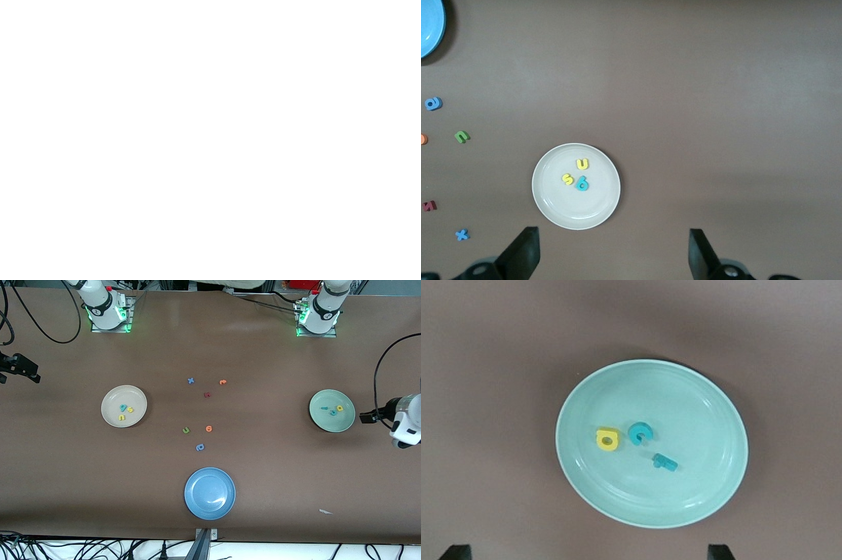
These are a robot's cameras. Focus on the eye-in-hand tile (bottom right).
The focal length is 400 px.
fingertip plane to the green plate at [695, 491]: 26.7 cm
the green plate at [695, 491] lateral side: Right
